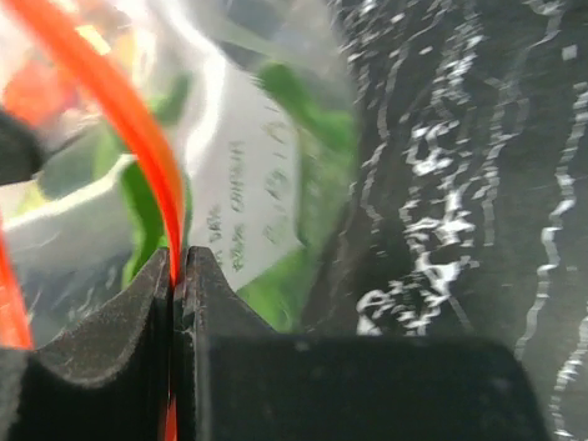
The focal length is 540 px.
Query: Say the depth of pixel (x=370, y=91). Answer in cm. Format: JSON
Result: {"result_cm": 46.7}
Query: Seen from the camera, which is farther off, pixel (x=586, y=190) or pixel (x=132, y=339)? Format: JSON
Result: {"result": "pixel (x=586, y=190)"}
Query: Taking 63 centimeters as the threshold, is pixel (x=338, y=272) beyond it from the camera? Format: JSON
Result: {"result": false}
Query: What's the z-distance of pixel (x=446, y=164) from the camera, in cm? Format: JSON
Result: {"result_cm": 41.1}
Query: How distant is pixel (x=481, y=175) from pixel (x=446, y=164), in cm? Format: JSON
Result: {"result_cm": 2.6}
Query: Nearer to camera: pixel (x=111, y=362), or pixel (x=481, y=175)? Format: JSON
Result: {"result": "pixel (x=111, y=362)"}
